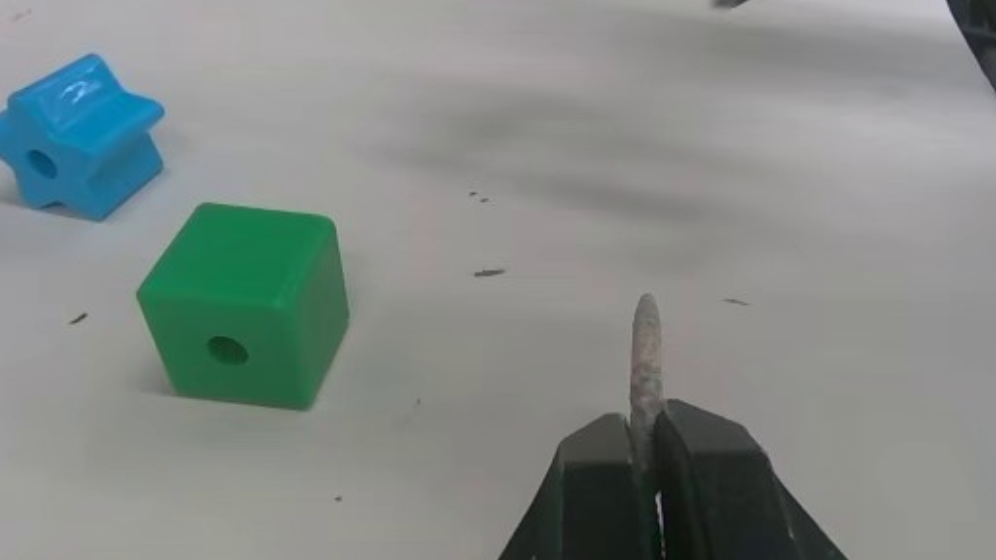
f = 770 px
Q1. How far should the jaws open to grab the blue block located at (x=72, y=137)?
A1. Approximately 37 millimeters.

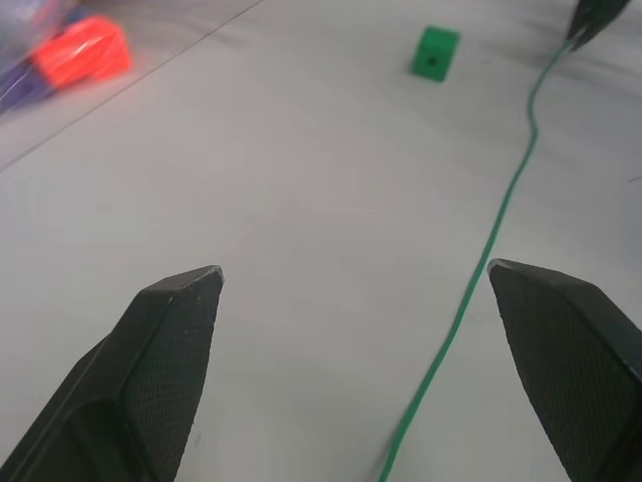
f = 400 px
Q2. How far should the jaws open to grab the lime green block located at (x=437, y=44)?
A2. Approximately 29 millimeters.

